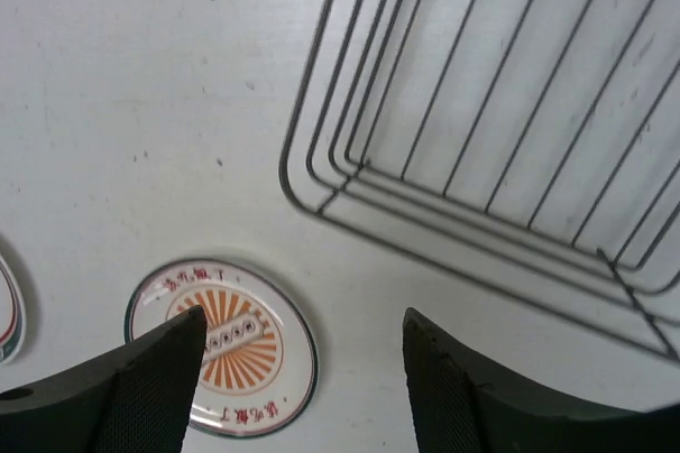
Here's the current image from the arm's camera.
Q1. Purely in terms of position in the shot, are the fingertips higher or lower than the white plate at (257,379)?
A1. In the shot, the fingertips appear higher than the white plate at (257,379).

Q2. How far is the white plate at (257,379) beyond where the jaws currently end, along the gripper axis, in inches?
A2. Roughly 4 in ahead of the tips.

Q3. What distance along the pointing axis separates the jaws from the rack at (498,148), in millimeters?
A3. 172 mm more.

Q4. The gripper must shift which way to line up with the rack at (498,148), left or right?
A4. Right, I think.

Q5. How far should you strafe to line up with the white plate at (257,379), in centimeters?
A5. Approximately 5 cm to the left.

